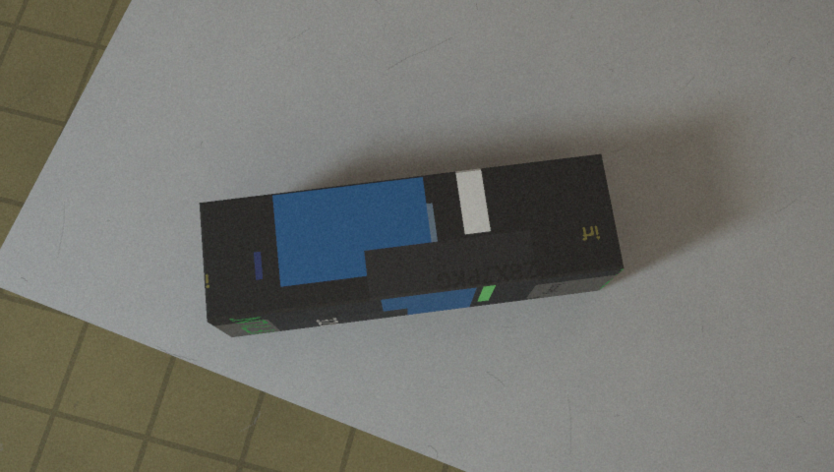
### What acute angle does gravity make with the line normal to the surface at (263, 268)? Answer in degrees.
0

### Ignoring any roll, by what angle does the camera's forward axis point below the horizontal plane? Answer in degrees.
75

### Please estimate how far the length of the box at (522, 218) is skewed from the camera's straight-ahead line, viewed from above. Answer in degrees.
82

